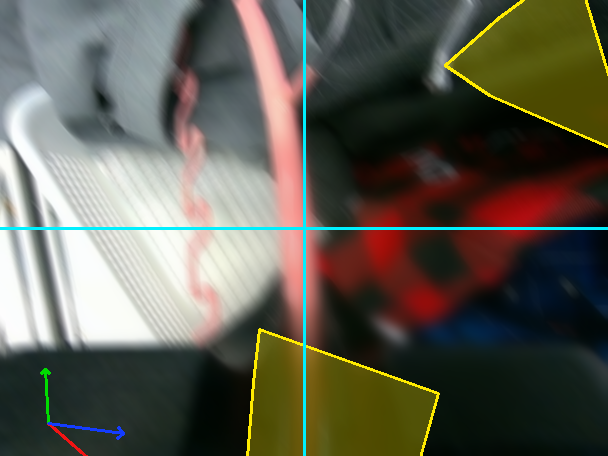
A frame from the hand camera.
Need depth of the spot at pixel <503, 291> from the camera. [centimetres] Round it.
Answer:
43 centimeters
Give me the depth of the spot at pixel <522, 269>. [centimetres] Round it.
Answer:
40 centimeters
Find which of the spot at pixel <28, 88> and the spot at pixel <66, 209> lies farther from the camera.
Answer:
the spot at pixel <28, 88>
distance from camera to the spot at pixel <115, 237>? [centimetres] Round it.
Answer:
39 centimeters
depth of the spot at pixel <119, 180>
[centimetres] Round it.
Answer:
44 centimeters
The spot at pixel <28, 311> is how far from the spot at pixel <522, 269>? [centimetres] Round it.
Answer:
55 centimeters
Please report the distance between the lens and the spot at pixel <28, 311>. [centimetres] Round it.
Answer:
41 centimeters
